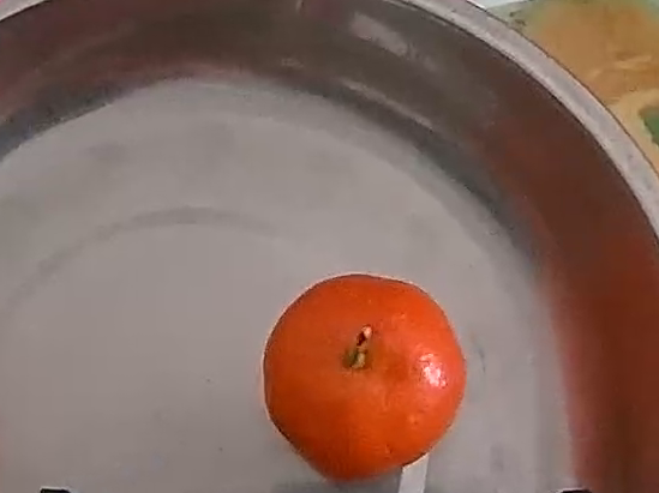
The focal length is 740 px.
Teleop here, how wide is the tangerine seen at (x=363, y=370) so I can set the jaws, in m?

0.039 m

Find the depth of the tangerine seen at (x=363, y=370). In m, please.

0.134 m

